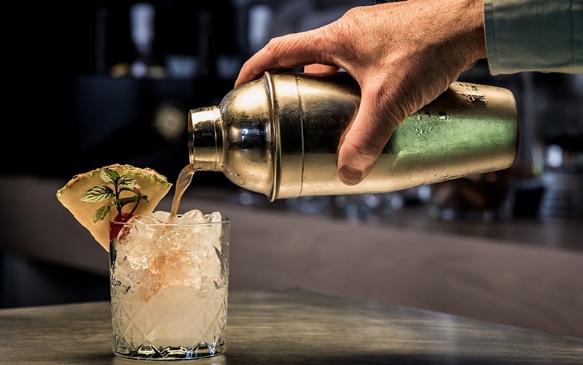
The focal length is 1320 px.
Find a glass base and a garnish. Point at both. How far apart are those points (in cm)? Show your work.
Glass base: pixel (170, 352), depth ~ 88.9 cm
Garnish: pixel (114, 195), depth ~ 91.1 cm
Gap in the image plane ~ 11.3 cm
Depth gap = 91.1 - 88.9 = 2.2 cm
Straight-line distance = sqrt(gap in the image plane**2 + depth gap**2) = sqrt(11.3**2 + 2.2**2) = 11.5 cm
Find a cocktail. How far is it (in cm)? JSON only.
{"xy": [156, 263], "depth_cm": 88.4}
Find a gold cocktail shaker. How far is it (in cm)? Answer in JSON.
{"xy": [316, 118], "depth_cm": 87.7}
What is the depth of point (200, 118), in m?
0.887
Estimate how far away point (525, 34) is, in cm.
86.6
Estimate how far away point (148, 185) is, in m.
0.925
